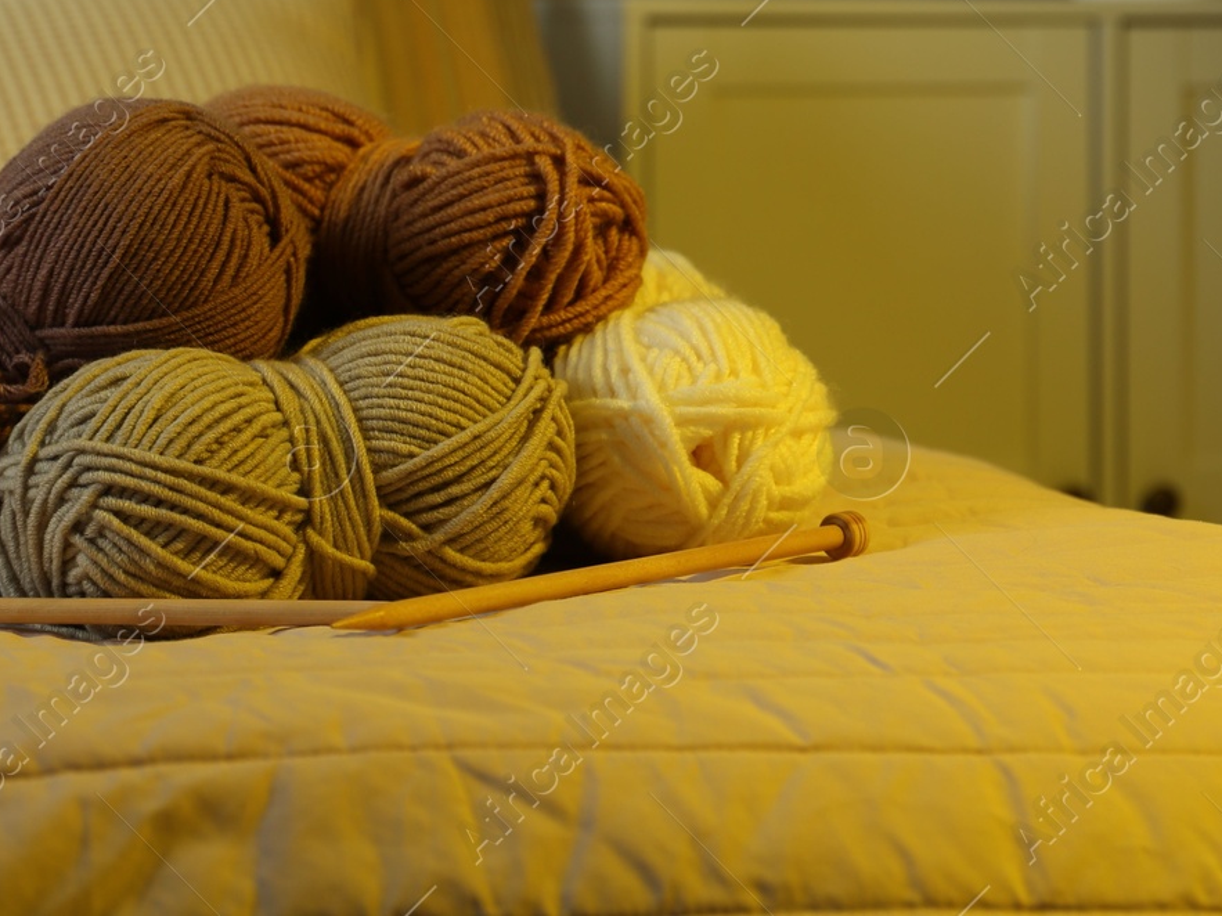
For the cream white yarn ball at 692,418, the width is 12 centimeters.
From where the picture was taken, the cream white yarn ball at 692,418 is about 97 centimeters away.
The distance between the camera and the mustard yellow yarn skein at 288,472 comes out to 92 centimeters.
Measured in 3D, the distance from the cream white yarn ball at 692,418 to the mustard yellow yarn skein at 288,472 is 16 centimeters.
